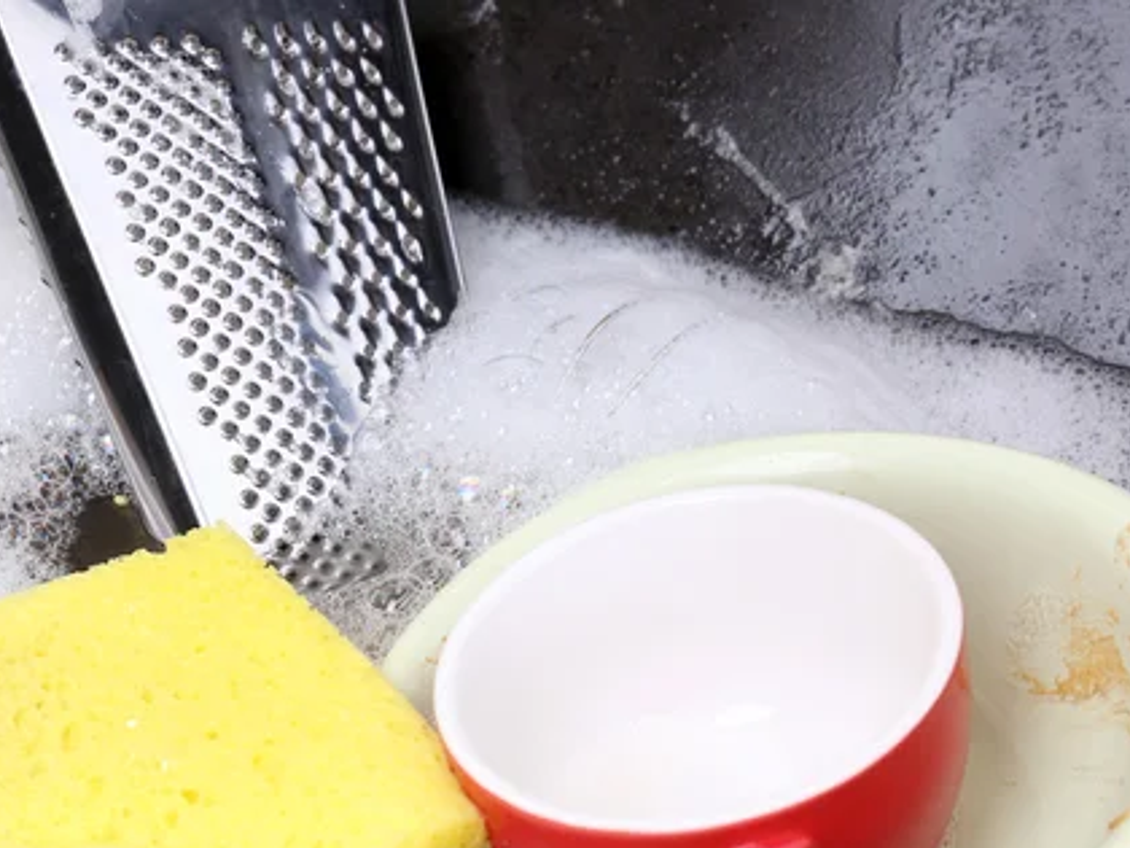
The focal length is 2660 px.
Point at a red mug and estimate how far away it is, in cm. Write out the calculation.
Pixel: (719, 722)
Endpoints: (439, 722), (967, 722)
Span in pixels = 967 - 439 = 528 px
True span ≈ 10.9 cm
Distance = focal length · true span / span in pixels = 2660 · 10.9 / 528 = 54.9 cm
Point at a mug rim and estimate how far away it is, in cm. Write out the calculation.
Pixel: (633, 515)
Endpoints: (434, 703), (961, 612)
Span in pixels = √((961 - 434)² + (703 - 612)²) = 535 px
True span ≈ 10.5 cm
Distance = focal length · true span / span in pixels = 2660 · 10.5 / 535 = 52.2 cm
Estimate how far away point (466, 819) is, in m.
0.519
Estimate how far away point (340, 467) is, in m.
0.691
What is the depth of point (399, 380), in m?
0.707
